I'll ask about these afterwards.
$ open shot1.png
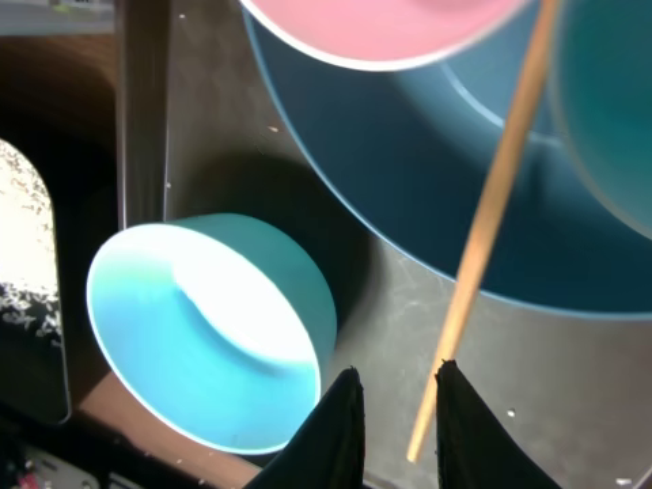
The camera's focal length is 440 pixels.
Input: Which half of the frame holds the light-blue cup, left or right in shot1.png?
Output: left
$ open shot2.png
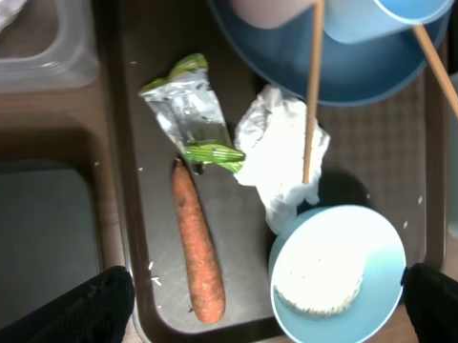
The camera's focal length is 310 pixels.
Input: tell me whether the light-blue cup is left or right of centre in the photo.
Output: right
